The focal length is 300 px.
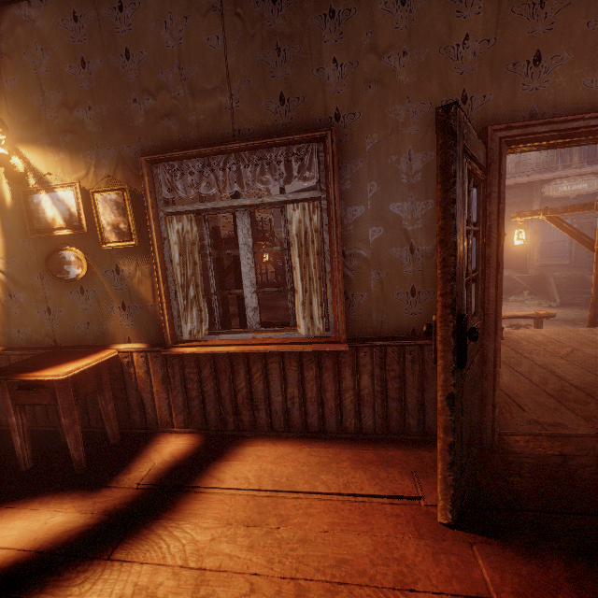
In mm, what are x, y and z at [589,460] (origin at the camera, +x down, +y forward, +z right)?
(1133, 2102, 2039)

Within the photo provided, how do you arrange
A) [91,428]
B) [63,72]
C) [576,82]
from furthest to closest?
[91,428]
[63,72]
[576,82]

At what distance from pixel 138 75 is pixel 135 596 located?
11.1 feet

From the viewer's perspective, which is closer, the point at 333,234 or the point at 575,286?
the point at 333,234

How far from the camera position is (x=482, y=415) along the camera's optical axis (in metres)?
2.29

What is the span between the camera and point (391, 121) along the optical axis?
2150mm

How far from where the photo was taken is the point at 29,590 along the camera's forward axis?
1517mm

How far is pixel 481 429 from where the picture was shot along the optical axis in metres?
2.31

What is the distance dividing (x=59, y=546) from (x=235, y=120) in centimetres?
303

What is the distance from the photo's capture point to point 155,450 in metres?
2.57

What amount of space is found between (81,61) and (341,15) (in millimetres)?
2081

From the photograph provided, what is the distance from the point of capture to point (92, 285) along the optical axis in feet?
8.98

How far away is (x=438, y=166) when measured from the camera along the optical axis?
1416mm

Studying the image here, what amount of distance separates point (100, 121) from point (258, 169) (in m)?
1.43

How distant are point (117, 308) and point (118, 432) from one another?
1.13 metres

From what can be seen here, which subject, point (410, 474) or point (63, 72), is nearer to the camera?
point (410, 474)

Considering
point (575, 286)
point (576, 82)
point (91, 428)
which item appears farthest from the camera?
point (575, 286)

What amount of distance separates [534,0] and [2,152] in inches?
159

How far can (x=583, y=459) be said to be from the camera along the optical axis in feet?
6.93

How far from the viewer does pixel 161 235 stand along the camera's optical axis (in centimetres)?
250

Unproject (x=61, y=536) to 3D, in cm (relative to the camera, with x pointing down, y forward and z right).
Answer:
(144, 181, -144)

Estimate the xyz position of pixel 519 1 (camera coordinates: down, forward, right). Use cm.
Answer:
(-192, 192, 142)

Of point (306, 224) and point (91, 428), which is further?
point (91, 428)
